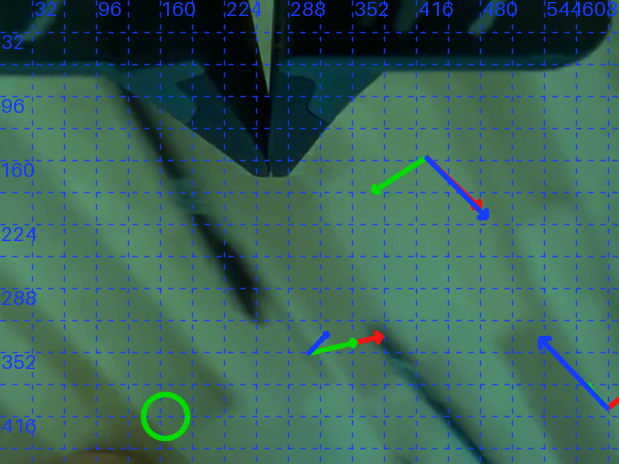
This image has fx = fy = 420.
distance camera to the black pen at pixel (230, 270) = 8.2 inches
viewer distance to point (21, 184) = 7.2 inches
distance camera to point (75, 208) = 7.4 inches
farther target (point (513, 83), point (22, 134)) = point (513, 83)
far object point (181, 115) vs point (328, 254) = point (328, 254)
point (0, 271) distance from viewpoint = 7.4 inches
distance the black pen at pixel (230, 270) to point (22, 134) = 4.3 inches
